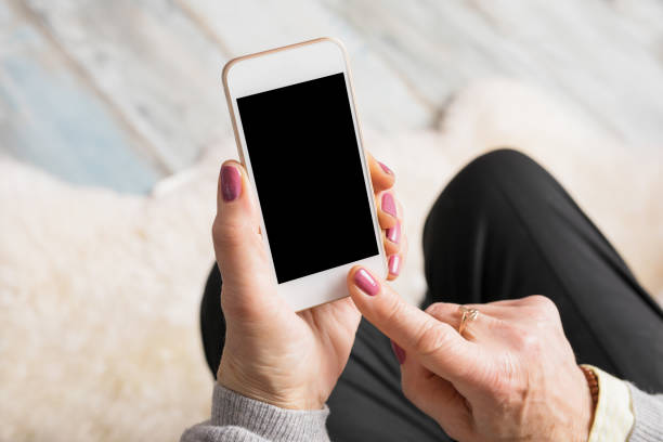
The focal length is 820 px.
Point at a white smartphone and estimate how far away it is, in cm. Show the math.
Position in the image: (306, 166)
Endpoints: (282, 49), (332, 300)
Size in pixels = √((332 - 282)² + (300 - 49)²) = 256 px
True size ≈ 13.4 cm
Distance from the camera = focal length · true size / size in pixels = 820 · 13.4 / 256 = 42.9 cm
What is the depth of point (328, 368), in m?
0.44
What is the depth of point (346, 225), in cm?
44.1
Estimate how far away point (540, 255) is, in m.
0.51
